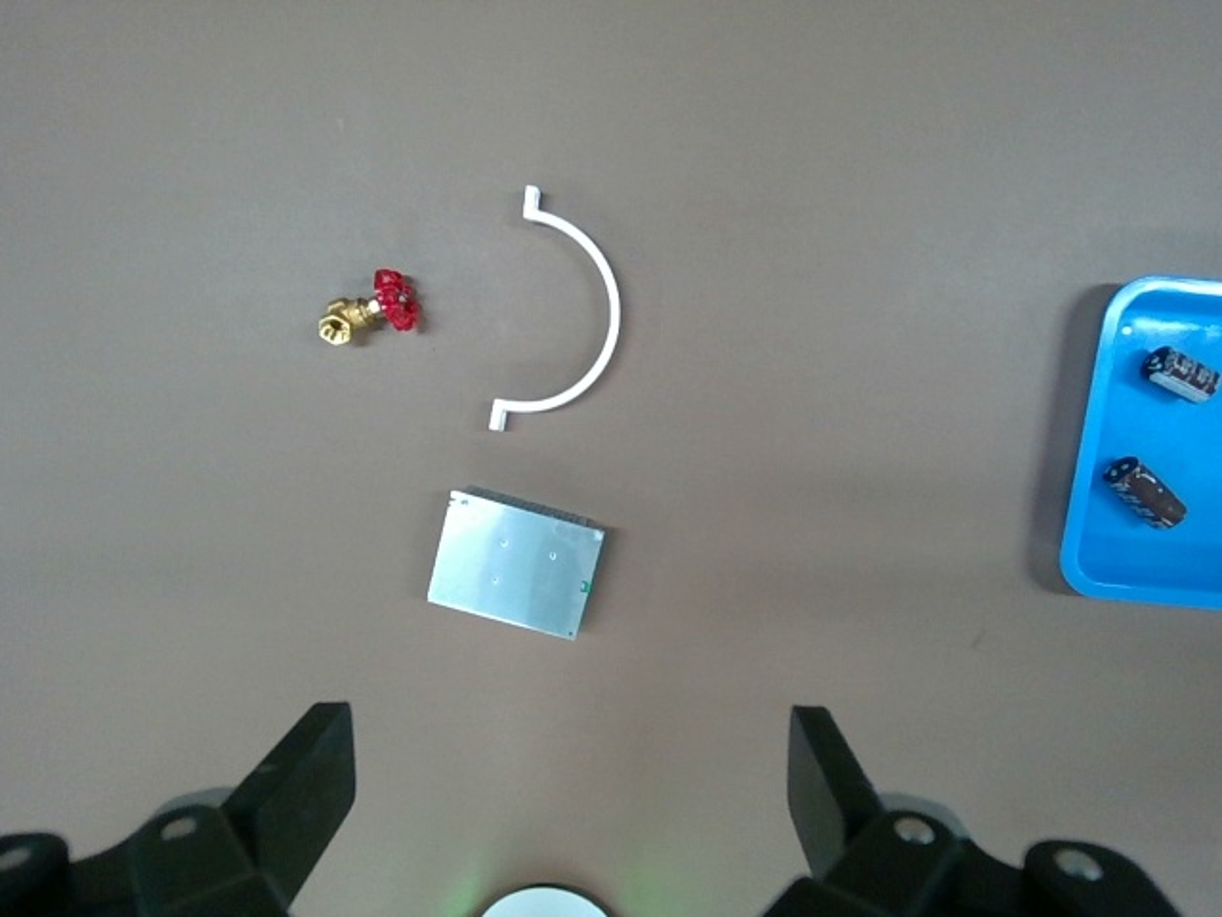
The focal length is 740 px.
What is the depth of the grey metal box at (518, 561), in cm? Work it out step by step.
Real size ≈ 13.1 cm
Edges: (440, 541), (593, 582)
Size in the image = √((593 − 440)² + (582 − 541)²) = 158 px
Distance from the camera = focal length × real size / size in the image = 740 × 13.1 / 158 = 61.4 cm
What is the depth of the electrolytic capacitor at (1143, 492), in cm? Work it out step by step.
Real size ≈ 6.8 cm
Edges: (1113, 462), (1175, 524)
Size in the image = √((1175 − 1113)² + (524 − 462)²) = 88 px
Distance from the camera = focal length × real size / size in the image = 740 × 6.8 / 88 = 57.2 cm
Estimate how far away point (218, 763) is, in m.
0.689
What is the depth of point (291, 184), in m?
0.608
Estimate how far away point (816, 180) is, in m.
0.597
